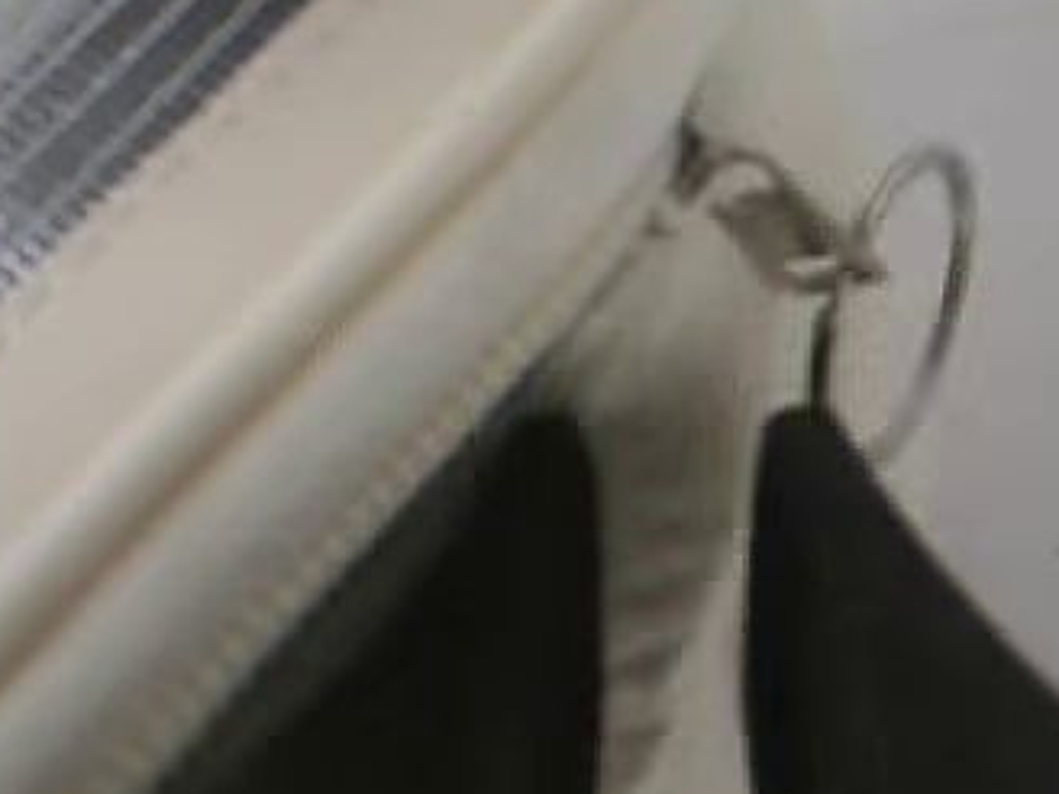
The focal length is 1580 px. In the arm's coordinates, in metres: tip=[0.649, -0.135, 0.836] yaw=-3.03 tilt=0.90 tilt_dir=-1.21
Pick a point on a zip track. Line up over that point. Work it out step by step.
Zip track: at (266, 579)
Spot straight below the gripper: (801, 645)
Error right in the image ≈ -0.012 m
Error up in the image ≈ -0.009 m, ignoring height (the point only appears above the landing spot because of the viewpoint)
Image right, in the arm's axes = (cos(yaw), sin(yaw)) = (cos(-3.03), sin(-3.03)) = (-0.994, -0.111)
Image up, in the arm's axes = (-sin(yaw), cos(yaw)) = (0.111, -0.994)
Move = error right * image right + error up * image up = -0.012 * (-0.994, -0.111) + (-0.009) * (0.111, -0.994) = (0.011, 0.010) m
Target = tip + move = (0.649, -0.135) + (0.011, 0.010) = (0.660, -0.125) m
Distance to move = sqrt(0.011^2 + 0.010^2) = 0.015 m
Lined up before the move (within 0.02 m)? 0.015 < 0.02, so yes
